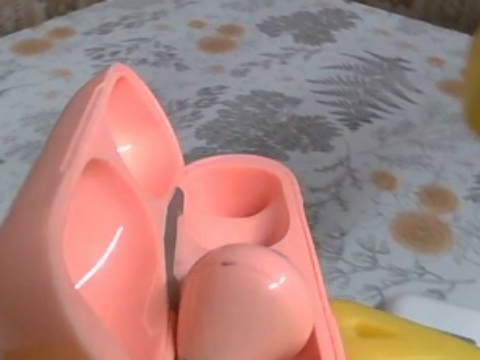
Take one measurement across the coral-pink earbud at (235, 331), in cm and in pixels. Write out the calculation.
Actual size ≈ 1.4 cm
Edges: (177, 331), (311, 331)
Size in the image = 311 - 177 = 134 px
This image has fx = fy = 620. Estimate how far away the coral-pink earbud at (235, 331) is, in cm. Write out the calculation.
Depth = focal length * actual size / size in the image = 620 * 1.4 / 134 = 6.5 cm
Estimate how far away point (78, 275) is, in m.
0.062
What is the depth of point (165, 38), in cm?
63.4
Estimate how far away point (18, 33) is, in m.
0.628
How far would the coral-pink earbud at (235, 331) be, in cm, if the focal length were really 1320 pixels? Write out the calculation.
Depth = focal length * actual size / size in the image = 1320 * 1.4 / 134 = 13.8 cm
